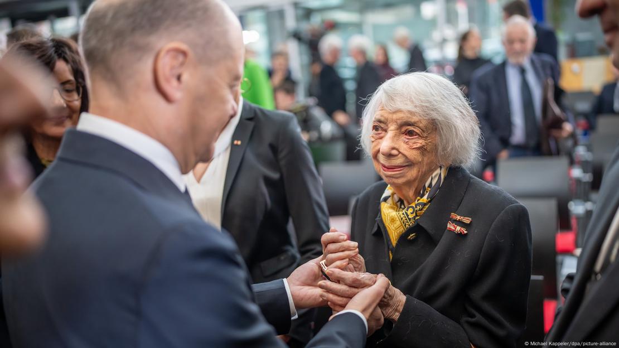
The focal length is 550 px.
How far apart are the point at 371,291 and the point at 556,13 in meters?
10.3

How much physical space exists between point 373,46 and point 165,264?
38.1 ft

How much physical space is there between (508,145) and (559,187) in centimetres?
120

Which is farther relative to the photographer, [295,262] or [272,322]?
[295,262]

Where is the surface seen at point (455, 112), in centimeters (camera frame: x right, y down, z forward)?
(51, -22, 194)

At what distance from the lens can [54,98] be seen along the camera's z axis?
2037mm

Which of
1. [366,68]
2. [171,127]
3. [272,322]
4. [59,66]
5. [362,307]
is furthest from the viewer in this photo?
[366,68]

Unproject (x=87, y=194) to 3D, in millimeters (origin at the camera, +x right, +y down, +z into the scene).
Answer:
(-380, 36, 945)

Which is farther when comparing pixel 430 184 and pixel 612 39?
pixel 430 184

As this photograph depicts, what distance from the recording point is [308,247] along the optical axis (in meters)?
2.29

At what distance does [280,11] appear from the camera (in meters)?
11.9

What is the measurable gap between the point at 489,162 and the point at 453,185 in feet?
9.12

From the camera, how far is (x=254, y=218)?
218cm

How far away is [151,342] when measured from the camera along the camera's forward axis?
877 millimetres

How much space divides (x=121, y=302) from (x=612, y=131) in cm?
574

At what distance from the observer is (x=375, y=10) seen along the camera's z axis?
11.8 meters

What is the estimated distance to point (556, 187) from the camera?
3.36 meters

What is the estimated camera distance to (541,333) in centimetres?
202

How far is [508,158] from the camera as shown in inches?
176

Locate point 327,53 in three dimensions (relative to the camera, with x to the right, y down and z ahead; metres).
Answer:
(0.28, -1.92, 8.78)

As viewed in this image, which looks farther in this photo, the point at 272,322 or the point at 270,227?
the point at 270,227

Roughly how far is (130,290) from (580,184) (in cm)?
429

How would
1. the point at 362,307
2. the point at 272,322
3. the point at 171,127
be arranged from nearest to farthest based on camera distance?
the point at 171,127 < the point at 362,307 < the point at 272,322
